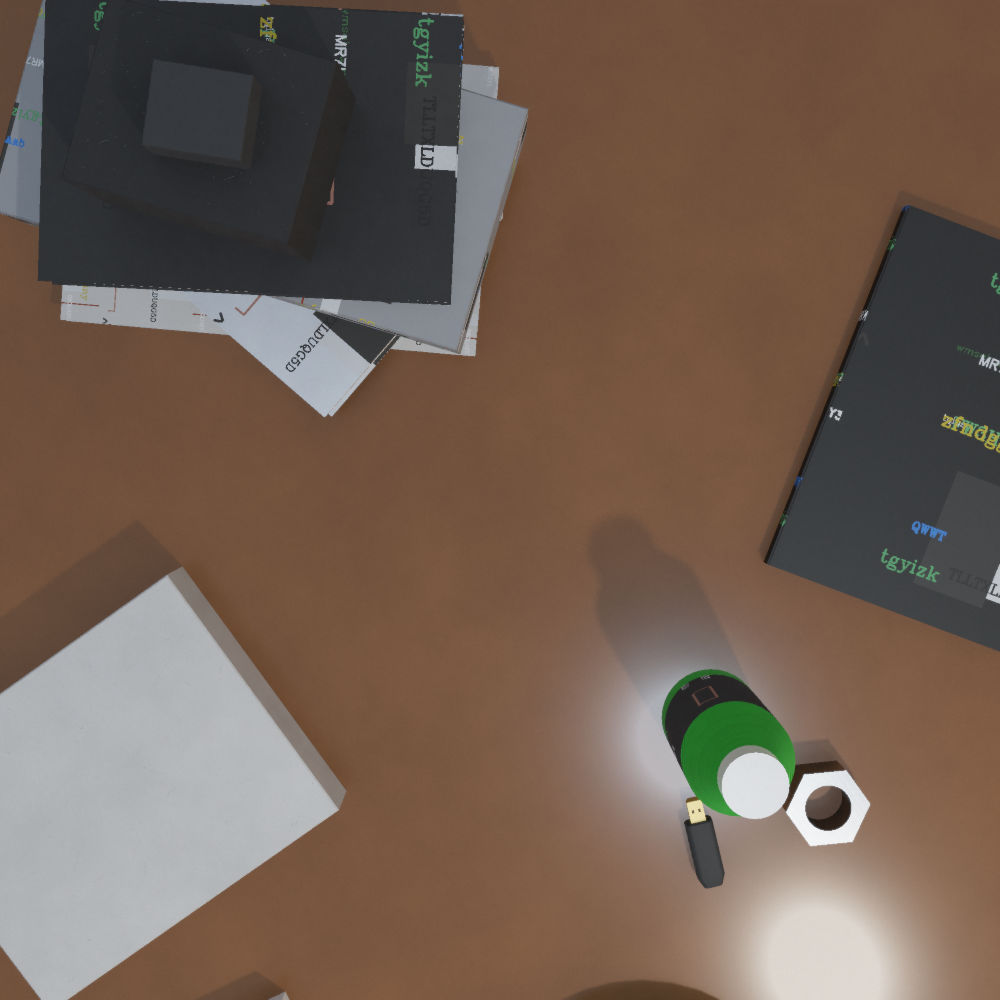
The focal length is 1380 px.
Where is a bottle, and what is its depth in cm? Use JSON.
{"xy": [728, 744], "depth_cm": 63.1}
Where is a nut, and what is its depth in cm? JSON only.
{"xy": [839, 820], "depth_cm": 73.5}
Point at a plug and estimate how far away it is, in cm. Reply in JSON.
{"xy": [703, 845], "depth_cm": 73.7}
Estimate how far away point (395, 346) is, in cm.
71.7
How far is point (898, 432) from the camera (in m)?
0.722
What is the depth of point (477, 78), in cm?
70.6
